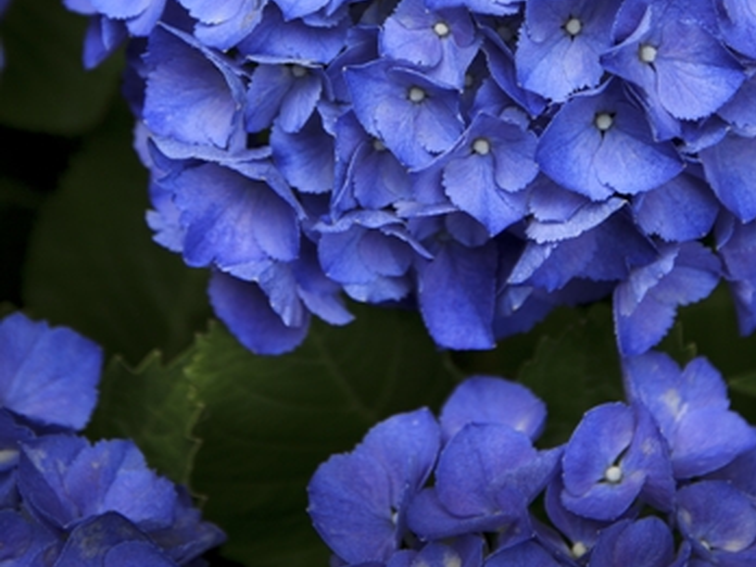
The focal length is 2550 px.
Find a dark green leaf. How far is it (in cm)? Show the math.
Position in the image: (298, 424)
Endpoints: (211, 520), (400, 311)
Span in pixels = √((400 - 211)² + (520 - 311)²) = 282 px
Physical span ≈ 6.0 cm
Depth = focal length · physical span / span in pixels = 2550 · 6.0 / 282 = 54.3 cm
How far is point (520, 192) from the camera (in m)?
0.48
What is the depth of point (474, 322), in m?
0.49
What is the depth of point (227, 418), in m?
0.54
